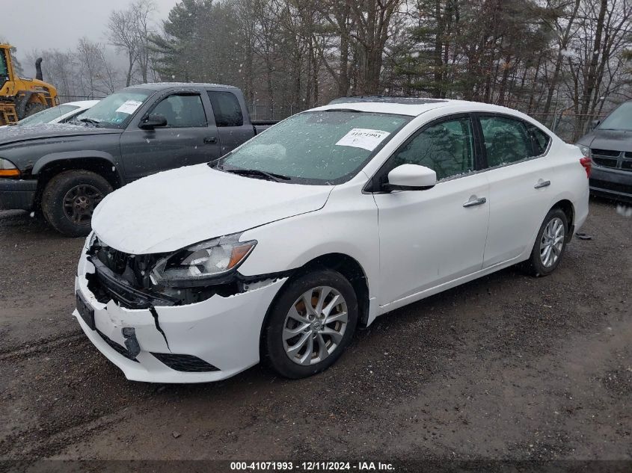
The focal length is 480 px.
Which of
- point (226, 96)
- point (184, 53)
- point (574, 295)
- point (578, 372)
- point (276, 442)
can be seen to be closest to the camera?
point (276, 442)

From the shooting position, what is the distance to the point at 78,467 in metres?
2.26

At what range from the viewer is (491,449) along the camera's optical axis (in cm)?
245

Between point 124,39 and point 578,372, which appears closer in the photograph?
point 578,372

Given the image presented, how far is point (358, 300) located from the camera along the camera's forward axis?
3.18m

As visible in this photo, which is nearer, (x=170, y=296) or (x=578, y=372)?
(x=170, y=296)

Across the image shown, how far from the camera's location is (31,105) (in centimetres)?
1605

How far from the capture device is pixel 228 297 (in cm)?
250

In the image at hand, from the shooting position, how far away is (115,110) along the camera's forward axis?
20.9 feet

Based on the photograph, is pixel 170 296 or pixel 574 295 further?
pixel 574 295

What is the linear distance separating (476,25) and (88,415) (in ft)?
68.5

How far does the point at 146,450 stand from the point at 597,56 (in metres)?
24.3

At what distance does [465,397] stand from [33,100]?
1778 cm

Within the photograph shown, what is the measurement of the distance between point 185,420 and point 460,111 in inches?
118

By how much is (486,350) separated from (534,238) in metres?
1.49

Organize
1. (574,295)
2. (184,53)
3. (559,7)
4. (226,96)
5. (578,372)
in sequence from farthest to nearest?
(184,53)
(559,7)
(226,96)
(574,295)
(578,372)

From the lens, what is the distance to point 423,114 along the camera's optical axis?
11.6 ft

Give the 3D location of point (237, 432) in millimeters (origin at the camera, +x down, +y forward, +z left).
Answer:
(1035, 2510, 415)

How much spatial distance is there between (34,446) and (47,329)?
1.37 metres

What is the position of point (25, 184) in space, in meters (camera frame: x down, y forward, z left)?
(-0.58, 5.34, 3.27)

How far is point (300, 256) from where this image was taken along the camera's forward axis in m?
2.68

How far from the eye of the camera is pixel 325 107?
4.25m

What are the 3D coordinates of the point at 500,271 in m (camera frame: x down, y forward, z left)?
(0.36, 4.91, -1.91)
